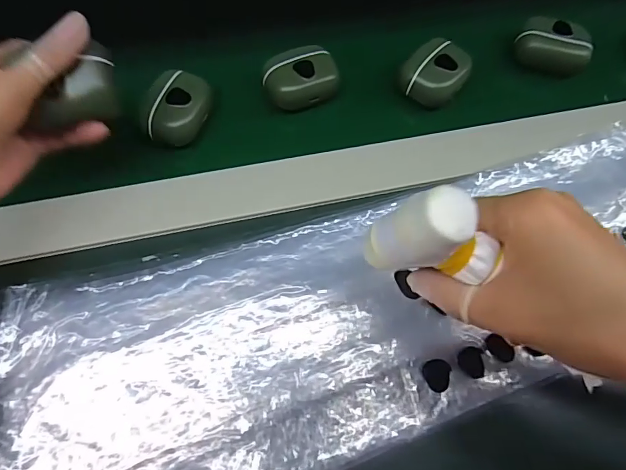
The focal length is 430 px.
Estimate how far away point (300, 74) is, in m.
0.325
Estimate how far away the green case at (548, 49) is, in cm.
36.1
